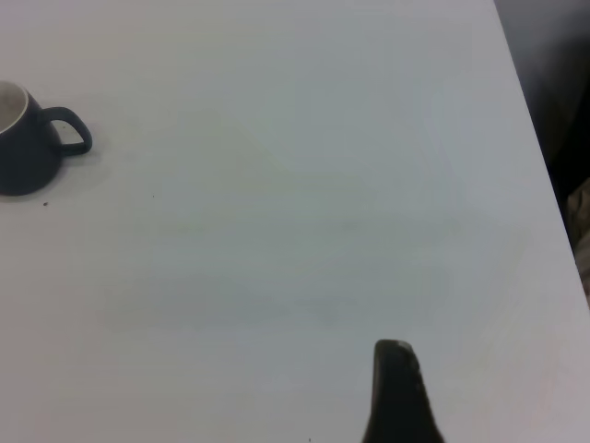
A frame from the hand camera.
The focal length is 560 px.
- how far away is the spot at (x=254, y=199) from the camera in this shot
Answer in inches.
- 22.5 inches.
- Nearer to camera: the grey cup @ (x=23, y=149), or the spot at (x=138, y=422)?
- The spot at (x=138, y=422).
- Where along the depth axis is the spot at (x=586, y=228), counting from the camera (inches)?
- 32.3 inches.
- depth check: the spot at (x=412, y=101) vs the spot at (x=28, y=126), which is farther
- The spot at (x=412, y=101).
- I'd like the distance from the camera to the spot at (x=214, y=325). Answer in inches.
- 19.7 inches.
